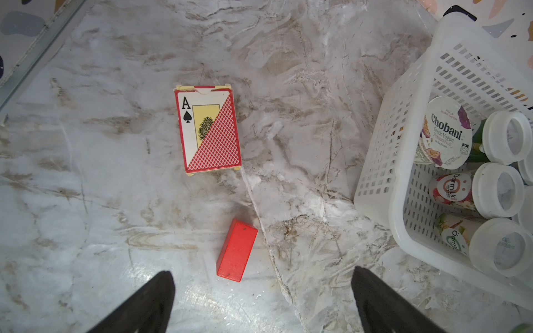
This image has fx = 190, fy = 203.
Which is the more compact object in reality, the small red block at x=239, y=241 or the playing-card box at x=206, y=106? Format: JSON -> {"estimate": "small red block"}
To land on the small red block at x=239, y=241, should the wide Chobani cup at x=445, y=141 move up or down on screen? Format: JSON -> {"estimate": "down"}
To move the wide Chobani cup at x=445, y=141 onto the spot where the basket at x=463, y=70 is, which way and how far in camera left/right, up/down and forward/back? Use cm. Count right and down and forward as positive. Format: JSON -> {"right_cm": 1.1, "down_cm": -8.2, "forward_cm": -1.2}
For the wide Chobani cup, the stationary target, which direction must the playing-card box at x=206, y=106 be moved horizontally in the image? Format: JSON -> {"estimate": "right"}
